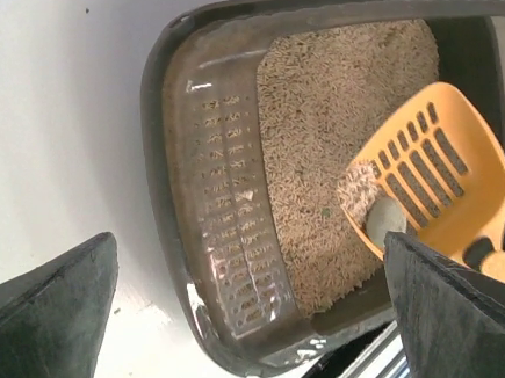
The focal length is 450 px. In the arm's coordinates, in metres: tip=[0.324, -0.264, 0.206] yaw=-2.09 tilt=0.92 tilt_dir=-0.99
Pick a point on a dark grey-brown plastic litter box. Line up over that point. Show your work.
Dark grey-brown plastic litter box: pixel (200, 110)
Where the gripper would land: (110, 195)
Error right in the image ≈ 0.036 m
Error up in the image ≈ 0.054 m
Image right, in the arm's axes = (cos(yaw), sin(yaw)) = (cos(-2.09), sin(-2.09)) = (-0.496, -0.868)
Image up, in the arm's axes = (-sin(yaw), cos(yaw)) = (0.868, -0.496)
Move = error right × image right + error up × image up = 0.036 × (-0.496, -0.868) + 0.054 × (0.868, -0.496) = (0.029, -0.058) m
Goal = tip + move = (0.324, -0.264) + (0.029, -0.058) = (0.353, -0.322) m
Length of the move = √(0.029² + (-0.058)²) = 0.065 m
Lined up before moving (within 0.02 m)? 0.065 ≥ 0.02, so no
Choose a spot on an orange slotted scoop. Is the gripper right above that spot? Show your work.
Orange slotted scoop: pixel (437, 157)
Where the gripper would land: (110, 195)
Error right in the image ≈ 0.183 m
Error up in the image ≈ 0.024 m
Image right, in the arm's axes = (cos(yaw), sin(yaw)) = (cos(-2.09), sin(-2.09)) = (-0.496, -0.868)
Image up, in the arm's axes = (-sin(yaw), cos(yaw)) = (0.868, -0.496)
Move = error right × image right + error up × image up = 0.183 × (-0.496, -0.868) + 0.024 × (0.868, -0.496) = (-0.070, -0.171) m
Goal = tip + move = (0.324, -0.264) + (-0.070, -0.171) = (0.254, -0.435) m
Length of the move = √((-0.070)² + (-0.171)²) = 0.185 m
Lined up (within 0.02 m)? 0.185 ≥ 0.02, so no
